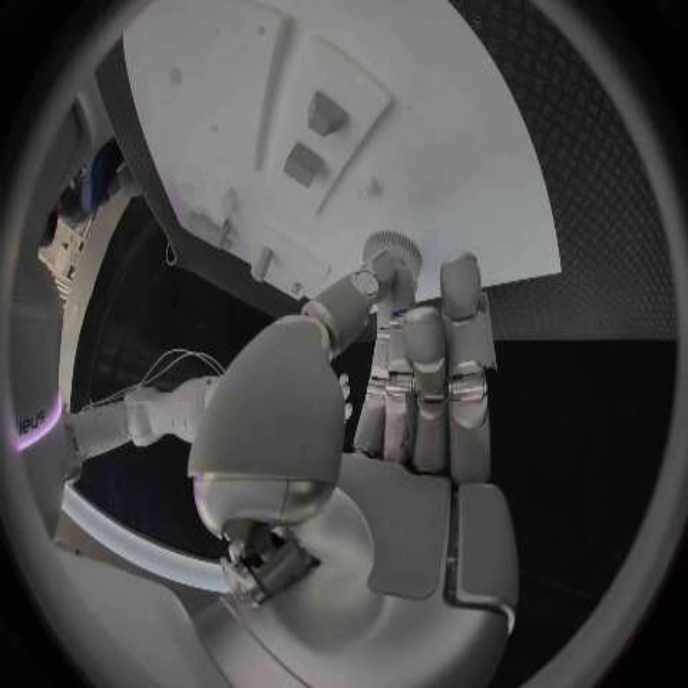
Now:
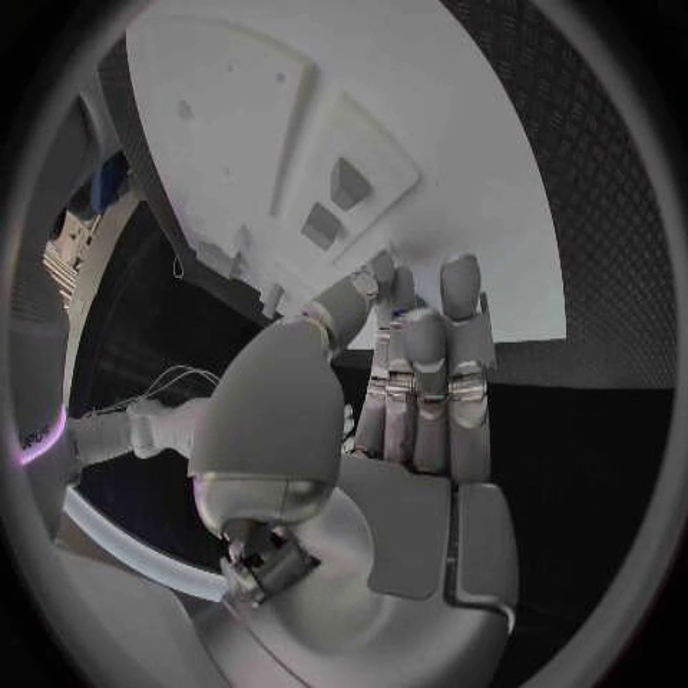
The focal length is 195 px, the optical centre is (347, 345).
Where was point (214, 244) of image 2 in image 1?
[203, 213]
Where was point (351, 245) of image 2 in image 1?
[335, 187]
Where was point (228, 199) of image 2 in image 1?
[215, 160]
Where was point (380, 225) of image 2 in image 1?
[361, 160]
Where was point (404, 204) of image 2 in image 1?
[382, 133]
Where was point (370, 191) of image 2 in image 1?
[346, 118]
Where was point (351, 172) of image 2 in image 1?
[327, 103]
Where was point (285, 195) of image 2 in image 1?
[269, 145]
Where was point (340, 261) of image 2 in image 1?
[326, 209]
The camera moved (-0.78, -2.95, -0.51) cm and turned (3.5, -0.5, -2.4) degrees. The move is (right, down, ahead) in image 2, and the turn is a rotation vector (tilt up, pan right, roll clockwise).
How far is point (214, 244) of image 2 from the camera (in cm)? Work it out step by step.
Match in image 1: (203, 213)
Lens distortion: too large to triangulate
Depth by eye ≈ 20.7 cm
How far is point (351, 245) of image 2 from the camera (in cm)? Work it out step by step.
Match in image 1: (335, 187)
Lens distortion: too large to triangulate
Depth by eye ≈ 15.0 cm
